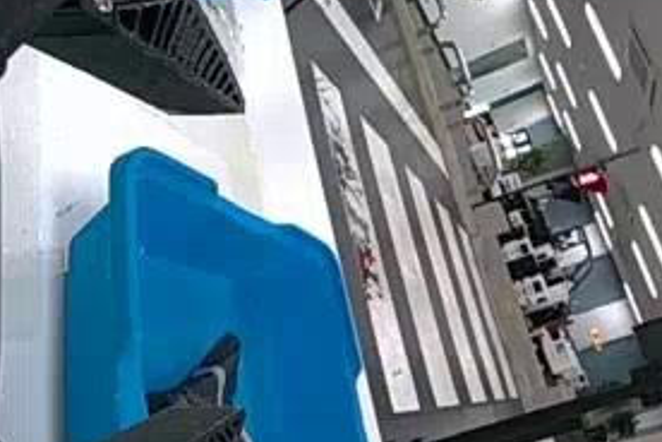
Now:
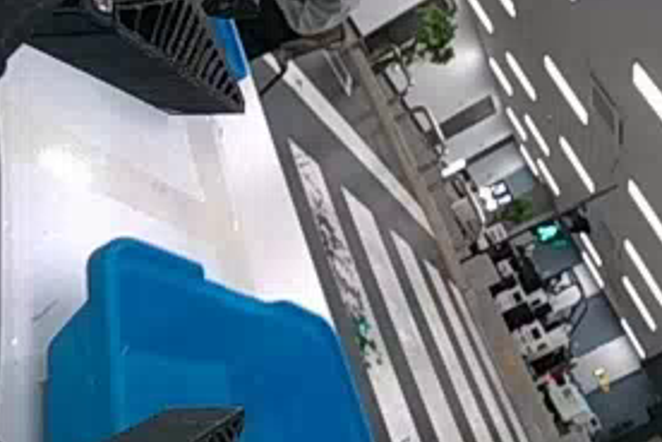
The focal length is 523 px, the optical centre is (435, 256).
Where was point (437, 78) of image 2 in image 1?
[471, 12]
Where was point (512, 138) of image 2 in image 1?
[540, 85]
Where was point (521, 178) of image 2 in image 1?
[544, 129]
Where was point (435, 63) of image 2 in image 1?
out of view
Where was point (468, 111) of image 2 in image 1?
[500, 52]
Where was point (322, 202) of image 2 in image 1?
[339, 130]
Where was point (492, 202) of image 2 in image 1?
[511, 151]
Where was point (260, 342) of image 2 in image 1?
[265, 261]
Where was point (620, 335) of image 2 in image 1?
[620, 298]
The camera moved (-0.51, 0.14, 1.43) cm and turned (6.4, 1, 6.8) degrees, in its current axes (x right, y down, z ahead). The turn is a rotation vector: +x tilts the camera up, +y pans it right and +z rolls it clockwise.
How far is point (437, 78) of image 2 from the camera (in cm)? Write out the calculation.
In image 1: (471, 12)
Lens distortion: small
Corrected for the turn = (471, 12) rotated by (-6.4, -1, -6.8) degrees = (436, 78)
Shift in x = 436 − 437 = -1 px, too small to triangulate
Depth ≈ 777.2 cm
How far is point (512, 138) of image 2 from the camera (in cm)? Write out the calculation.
In image 1: (540, 85)
Lens distortion: small
Corrected for the turn = (540, 85) rotated by (-6.4, -1, -6.8) degrees = (511, 138)
Shift in x = 511 − 512 = -1 px, too small to triangulate
Depth ≈ 809.1 cm
